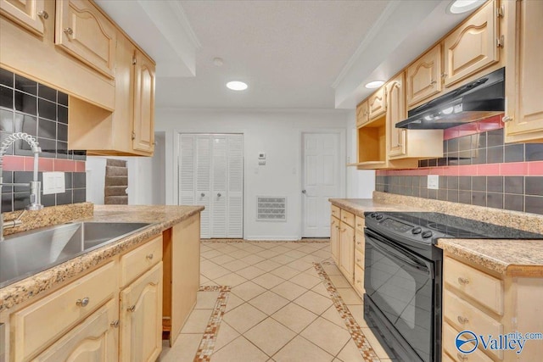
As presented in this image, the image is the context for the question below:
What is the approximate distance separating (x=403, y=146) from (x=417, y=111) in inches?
12.8

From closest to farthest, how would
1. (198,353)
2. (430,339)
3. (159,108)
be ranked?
1. (430,339)
2. (198,353)
3. (159,108)

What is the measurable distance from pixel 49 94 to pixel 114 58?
41 centimetres

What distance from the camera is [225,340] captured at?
165cm

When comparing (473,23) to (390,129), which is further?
(390,129)

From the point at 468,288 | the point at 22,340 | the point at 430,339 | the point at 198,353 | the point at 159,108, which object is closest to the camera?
the point at 22,340

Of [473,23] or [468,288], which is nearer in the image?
[468,288]

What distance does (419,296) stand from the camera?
124cm

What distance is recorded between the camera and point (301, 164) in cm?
423

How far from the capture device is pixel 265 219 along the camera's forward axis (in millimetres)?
4184

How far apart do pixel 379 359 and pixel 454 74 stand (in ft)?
6.11

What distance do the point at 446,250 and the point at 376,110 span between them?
1.73 metres

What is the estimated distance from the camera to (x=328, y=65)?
248cm

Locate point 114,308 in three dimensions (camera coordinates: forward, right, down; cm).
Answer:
(97, -65, 53)

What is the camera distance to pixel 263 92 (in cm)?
329

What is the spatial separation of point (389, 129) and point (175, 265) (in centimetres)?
212

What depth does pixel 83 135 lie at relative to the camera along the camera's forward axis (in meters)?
1.50

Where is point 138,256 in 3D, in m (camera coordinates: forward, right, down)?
(1.14, -0.64, 0.37)

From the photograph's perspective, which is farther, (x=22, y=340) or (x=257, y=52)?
(x=257, y=52)

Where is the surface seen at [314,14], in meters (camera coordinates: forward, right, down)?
(1.73, 0.32, -1.22)

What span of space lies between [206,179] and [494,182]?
3.72 m

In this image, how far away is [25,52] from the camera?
934 millimetres

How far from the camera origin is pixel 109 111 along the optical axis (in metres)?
1.48
